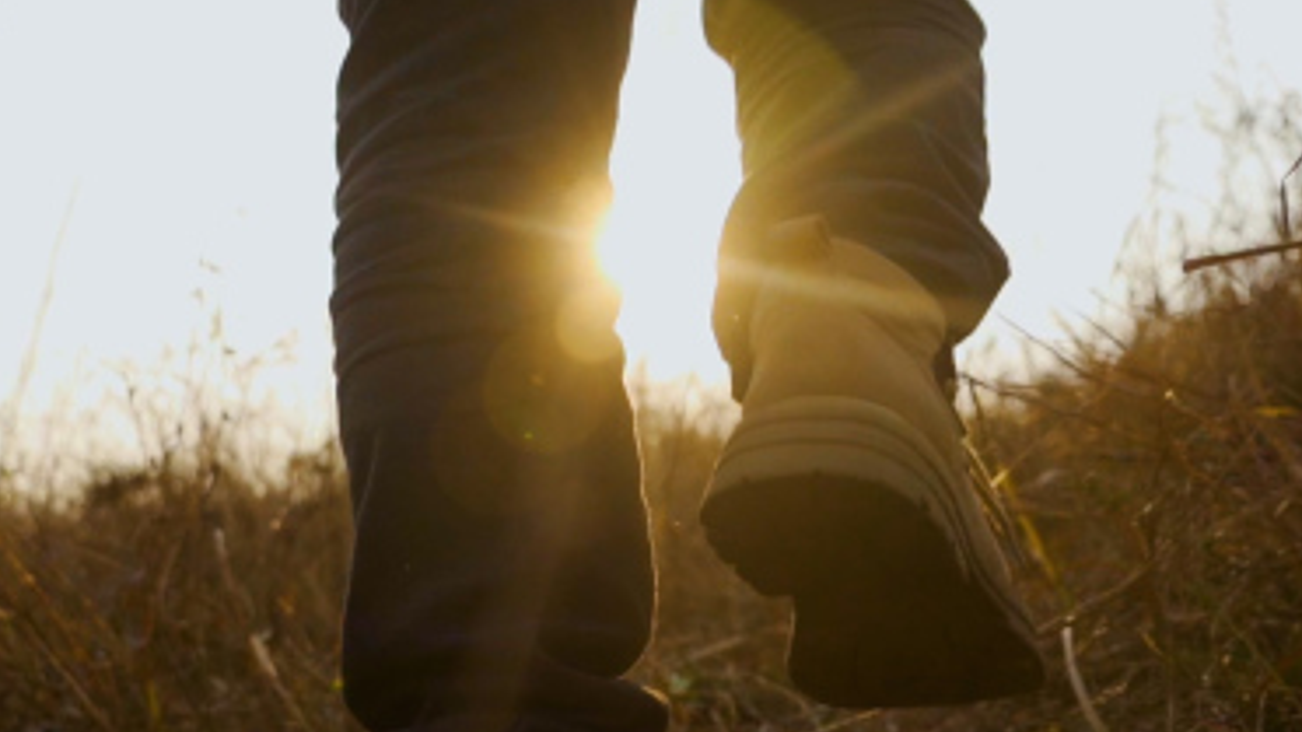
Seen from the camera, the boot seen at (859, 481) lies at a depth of 87.7 centimeters.
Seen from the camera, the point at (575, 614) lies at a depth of 91.1 centimeters.
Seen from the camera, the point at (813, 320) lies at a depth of 92.3 centimeters.
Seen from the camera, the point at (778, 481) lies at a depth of 88.3 centimeters.
